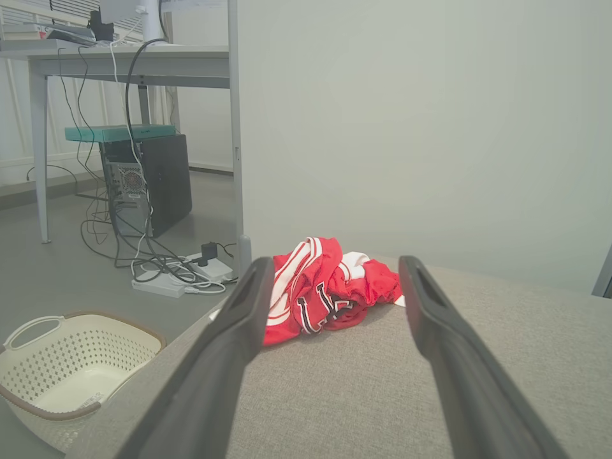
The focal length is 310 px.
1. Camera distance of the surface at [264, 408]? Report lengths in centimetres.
26.3
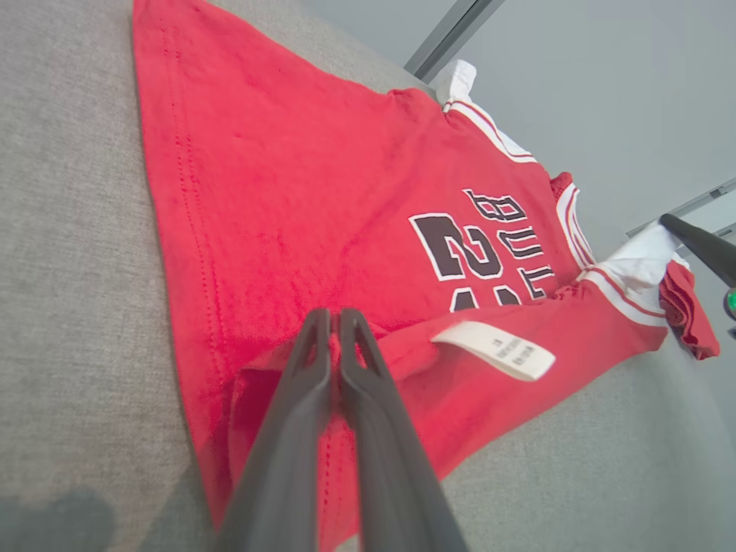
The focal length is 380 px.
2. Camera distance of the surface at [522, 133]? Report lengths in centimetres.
85.7
